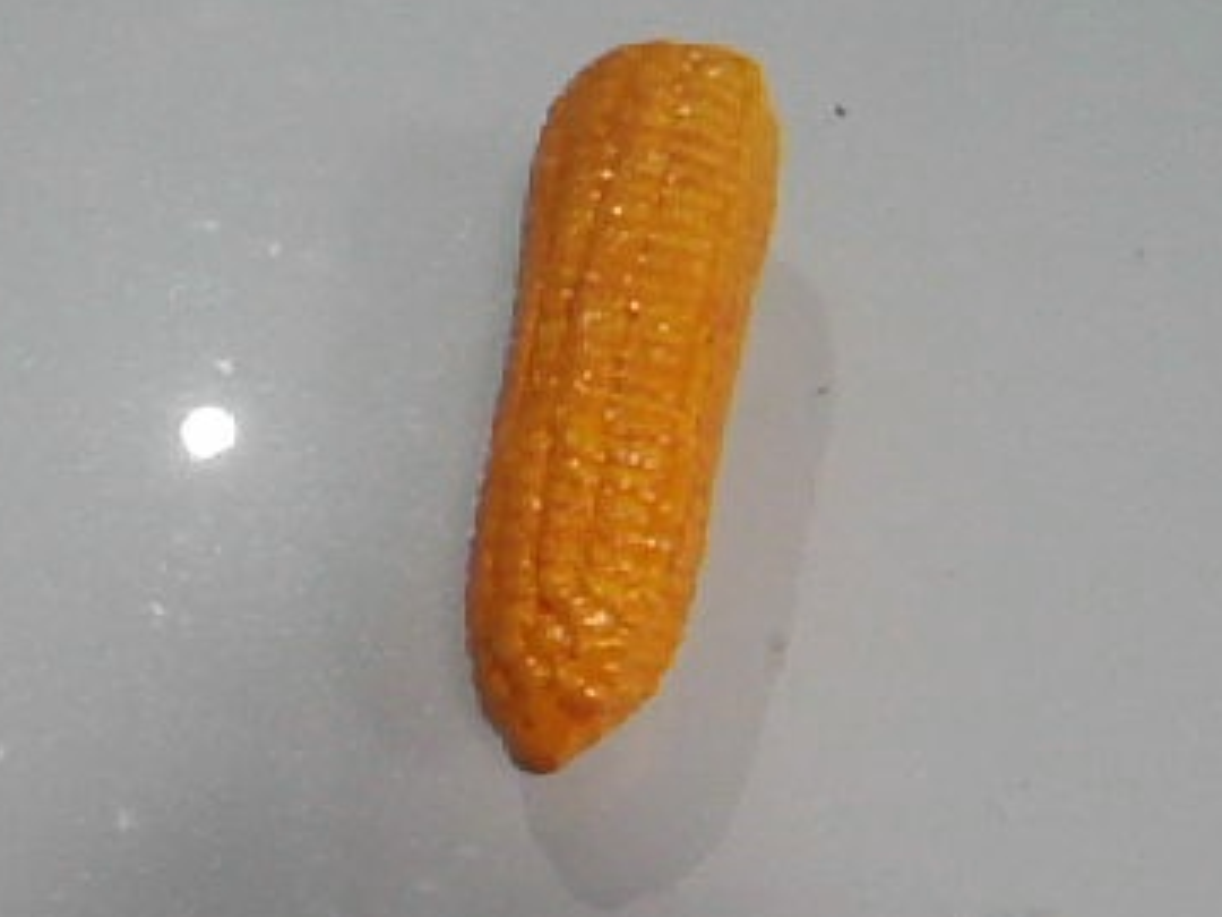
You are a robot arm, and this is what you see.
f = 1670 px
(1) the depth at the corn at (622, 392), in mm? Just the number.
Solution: 276
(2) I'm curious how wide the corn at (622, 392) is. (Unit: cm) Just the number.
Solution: 3.8
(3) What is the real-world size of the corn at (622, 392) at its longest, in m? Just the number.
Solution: 0.130
